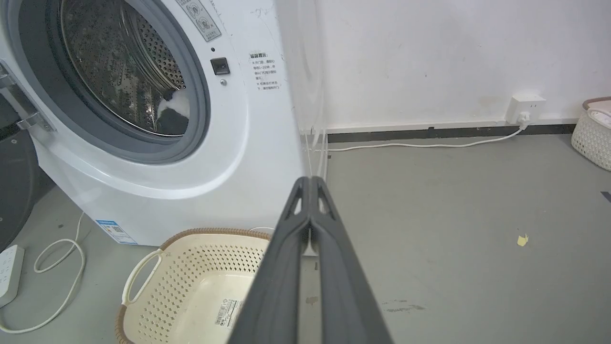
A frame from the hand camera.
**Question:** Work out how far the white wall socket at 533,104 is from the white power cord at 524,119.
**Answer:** 52 millimetres.

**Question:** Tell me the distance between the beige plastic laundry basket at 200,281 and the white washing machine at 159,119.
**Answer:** 411 millimetres.

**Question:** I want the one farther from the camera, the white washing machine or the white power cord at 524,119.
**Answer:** The white power cord.

